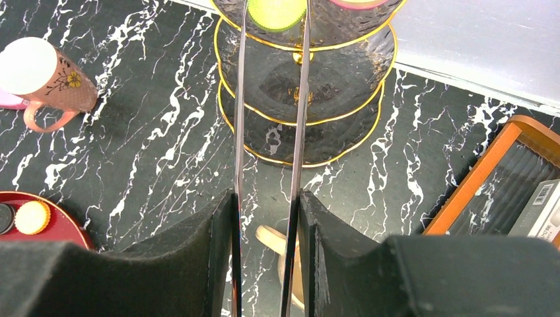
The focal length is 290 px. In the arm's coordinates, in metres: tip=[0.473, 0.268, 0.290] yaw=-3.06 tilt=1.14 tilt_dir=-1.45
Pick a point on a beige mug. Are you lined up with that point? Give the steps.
Beige mug: pixel (273, 239)
Going straight down, the gripper lands at: (288, 222)
Offset right in the image: about -0.014 m
Offset up in the image: about -0.023 m
Image right, in the arm's axes = (cos(yaw), sin(yaw)) = (cos(-3.06), sin(-3.06)) = (-0.997, -0.082)
Image up, in the arm's axes = (-sin(yaw), cos(yaw)) = (0.082, -0.997)
Move = offset right * image right + offset up * image up = -0.014 * (-0.997, -0.082) + (-0.023) * (0.082, -0.997) = (0.012, 0.024) m
Target = tip + move = (0.473, 0.268) + (0.012, 0.024) = (0.485, 0.292) m
Length of the move = sqrt(0.012^2 + 0.024^2) = 0.027 m
Lined up (within 0.02 m)? 0.027 >= 0.02, so no
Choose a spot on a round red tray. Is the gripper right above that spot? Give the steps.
Round red tray: pixel (63, 230)
Going straight down, the gripper lands at: (288, 222)
Offset right in the image: about -0.333 m
Offset up in the image: about -0.010 m
Image right, in the arm's axes = (cos(yaw), sin(yaw)) = (cos(-3.06), sin(-3.06)) = (-0.997, -0.082)
Image up, in the arm's axes = (-sin(yaw), cos(yaw)) = (0.082, -0.997)
Move = offset right * image right + offset up * image up = -0.333 * (-0.997, -0.082) + (-0.010) * (0.082, -0.997) = (0.331, 0.037) m
Target = tip + move = (0.473, 0.268) + (0.331, 0.037) = (0.804, 0.305) m
Length of the move = sqrt(0.331^2 + 0.037^2) = 0.333 m
Lined up (within 0.02 m)? 0.333 >= 0.02, so no
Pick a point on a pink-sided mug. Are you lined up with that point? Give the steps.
Pink-sided mug: pixel (41, 77)
Going straight down, the gripper lands at: (288, 222)
Offset right in the image: about -0.308 m
Offset up in the image: about 0.179 m
Image right, in the arm's axes = (cos(yaw), sin(yaw)) = (cos(-3.06), sin(-3.06)) = (-0.997, -0.082)
Image up, in the arm's axes = (-sin(yaw), cos(yaw)) = (0.082, -0.997)
Move = offset right * image right + offset up * image up = -0.308 * (-0.997, -0.082) + 0.179 * (0.082, -0.997) = (0.322, -0.153) m
Target = tip + move = (0.473, 0.268) + (0.322, -0.153) = (0.795, 0.115) m
Length of the move = sqrt(0.322^2 + (-0.153)^2) = 0.357 m
Lined up (within 0.02 m)? 0.357 >= 0.02, so no
